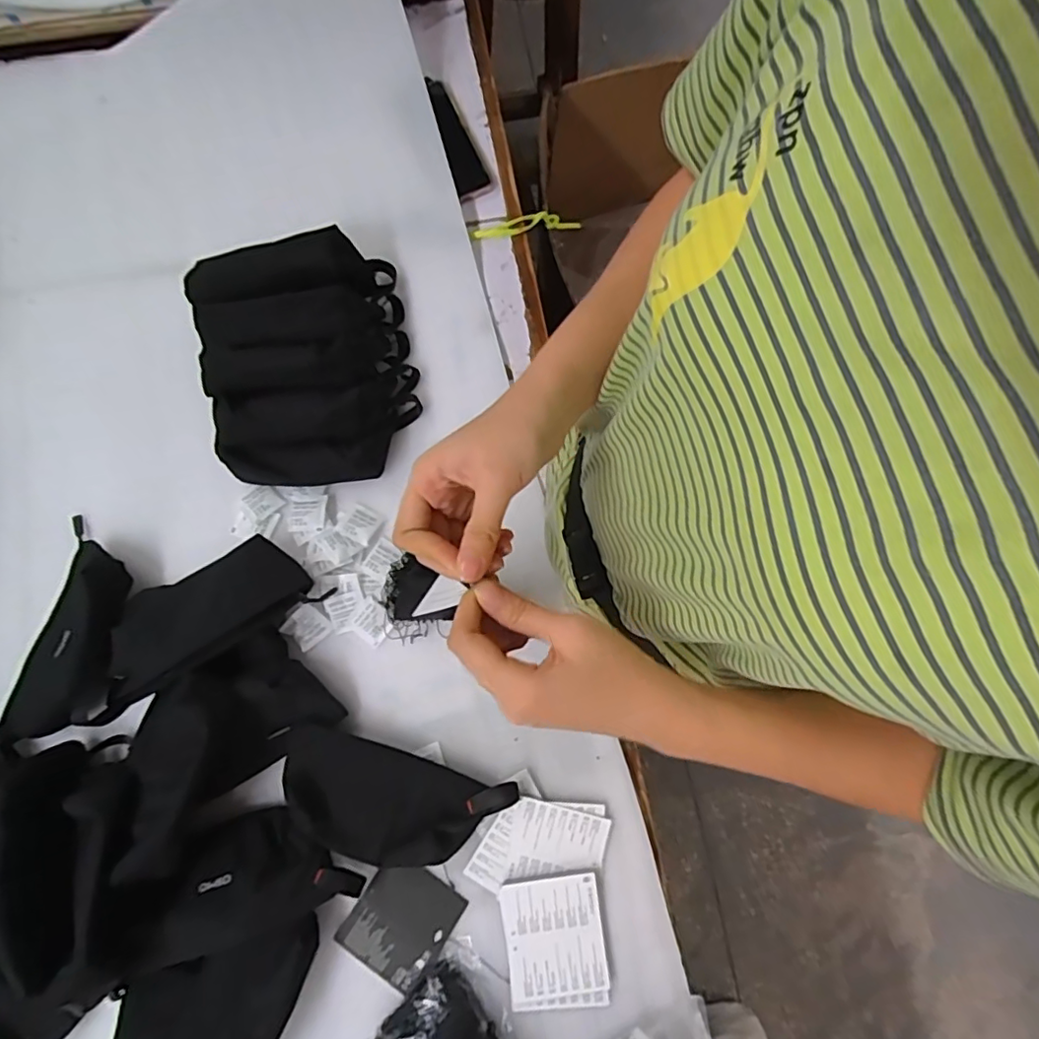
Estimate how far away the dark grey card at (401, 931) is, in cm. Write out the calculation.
Edges: (433, 874), (368, 969)
Physical size: about 10.9 cm
Size in pixels = sqrt((433 - 368)^2 + (969 - 874)^2) = 115 px
Focal length: about 550 px
Distance = focal length * physical size / size in pixels = 550 * 10.9 / 115 = 52.1 cm
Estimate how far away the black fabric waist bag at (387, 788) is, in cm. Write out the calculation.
Edges: (285, 736), (511, 806)
Physical size: about 22.2 cm
Size in pixels = sqrt((511 - 285)^2 + (806 - 736)^2) = 237 px
Distance = focal length * physical size / size in pixels = 550 * 22.2 / 237 = 51.5 cm
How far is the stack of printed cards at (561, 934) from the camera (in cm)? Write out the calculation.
Edges: (547, 877), (563, 1009)
Physical size: about 12.4 cm
Size in pixels = sqrt((563 - 547)^2 + (1009 - 877)^2) = 133 px
Distance = focal length * physical size / size in pixels = 550 * 12.4 / 133 = 51.3 cm
